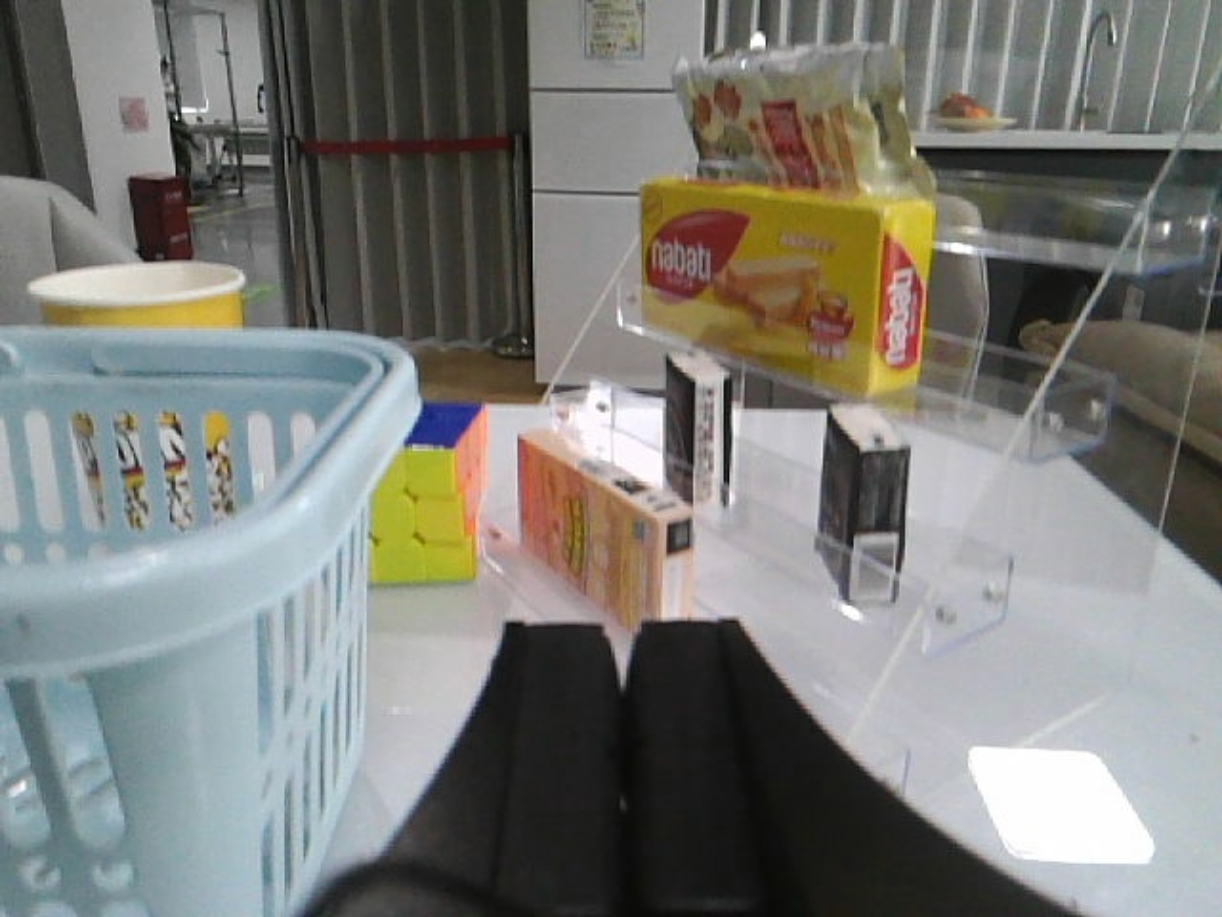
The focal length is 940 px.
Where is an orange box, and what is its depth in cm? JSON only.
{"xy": [795, 281], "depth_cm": 49.0}
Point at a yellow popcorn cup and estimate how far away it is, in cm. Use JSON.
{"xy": [125, 300], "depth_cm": 52.8}
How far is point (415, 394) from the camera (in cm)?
36.7
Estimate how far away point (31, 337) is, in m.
0.407
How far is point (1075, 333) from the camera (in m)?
0.385
